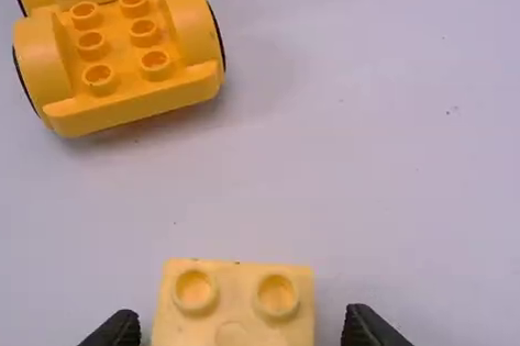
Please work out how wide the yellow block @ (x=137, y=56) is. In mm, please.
55 mm.
